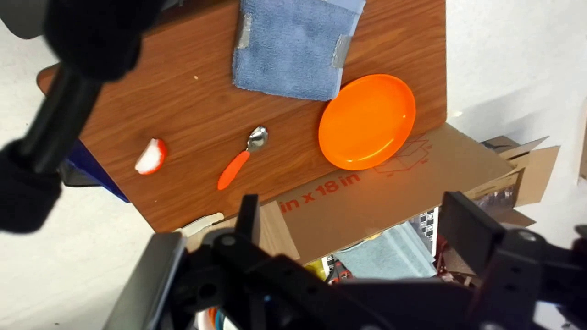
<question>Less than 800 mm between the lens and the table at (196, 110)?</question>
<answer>Yep.</answer>
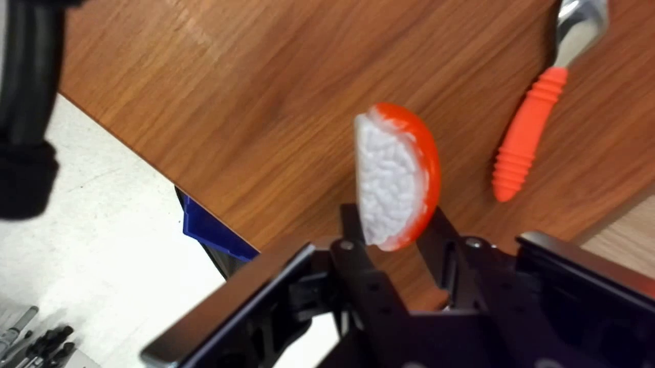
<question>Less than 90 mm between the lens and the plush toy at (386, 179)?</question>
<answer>Nope.</answer>
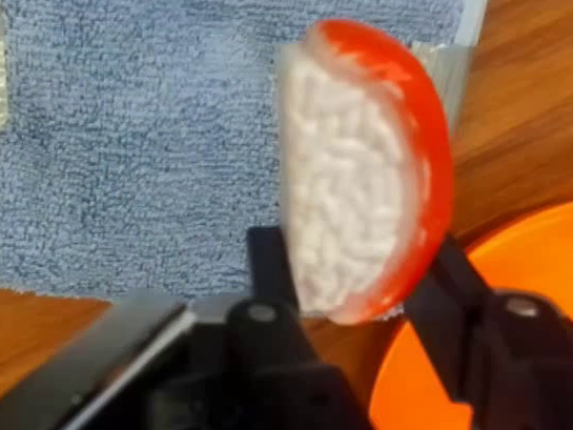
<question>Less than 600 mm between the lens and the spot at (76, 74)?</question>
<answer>Yep.</answer>
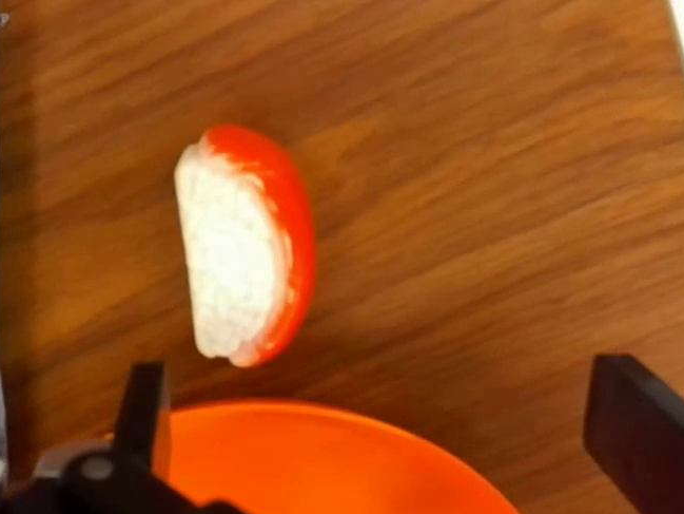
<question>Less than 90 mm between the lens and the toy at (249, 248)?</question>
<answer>Nope.</answer>
